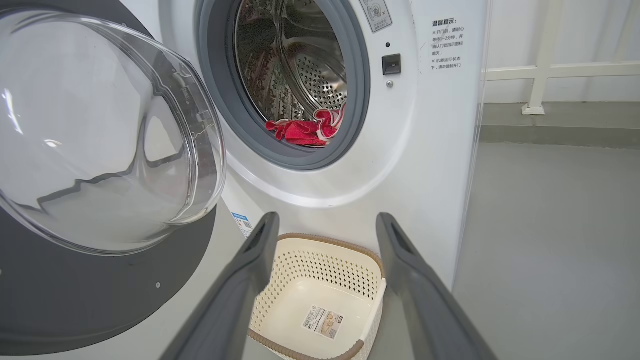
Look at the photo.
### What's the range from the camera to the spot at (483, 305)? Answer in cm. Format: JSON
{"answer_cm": 45.9}

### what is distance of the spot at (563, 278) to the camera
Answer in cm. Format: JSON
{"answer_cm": 46.0}

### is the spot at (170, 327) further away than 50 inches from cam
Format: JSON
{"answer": false}

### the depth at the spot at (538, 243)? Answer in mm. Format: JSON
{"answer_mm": 535}

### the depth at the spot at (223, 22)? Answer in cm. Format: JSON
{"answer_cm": 42.9}

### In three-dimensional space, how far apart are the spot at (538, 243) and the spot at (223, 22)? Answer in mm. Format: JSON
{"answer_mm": 802}

